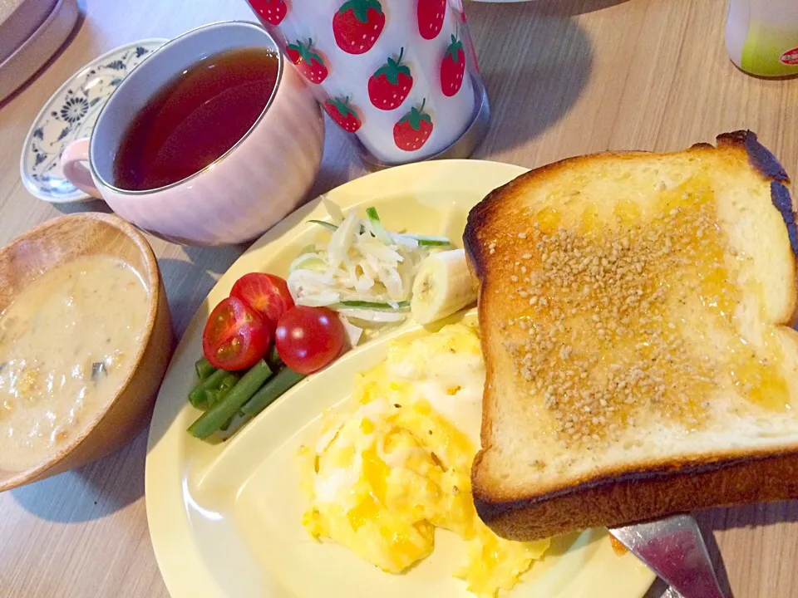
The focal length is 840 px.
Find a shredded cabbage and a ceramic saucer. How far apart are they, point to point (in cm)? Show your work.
Shredded cabbage: pixel (357, 269), depth: about 37.0 cm
Ceramic saucer: pixel (74, 119), depth: about 46.5 cm
Difference in the image plane: about 18.4 cm
Depth difference = 46.5 - 37.0 = 9.5 cm
Total distance = sqrt(difference in the image plane^2 + depth difference^2) = sqrt(18.4^2 + 9.5^2) = 20.7 cm
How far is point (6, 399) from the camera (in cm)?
35.3
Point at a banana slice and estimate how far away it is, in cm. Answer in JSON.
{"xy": [441, 286], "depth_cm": 34.1}
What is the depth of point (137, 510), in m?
0.35
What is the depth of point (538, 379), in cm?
30.4
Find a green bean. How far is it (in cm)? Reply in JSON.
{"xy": [231, 401], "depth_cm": 34.9}
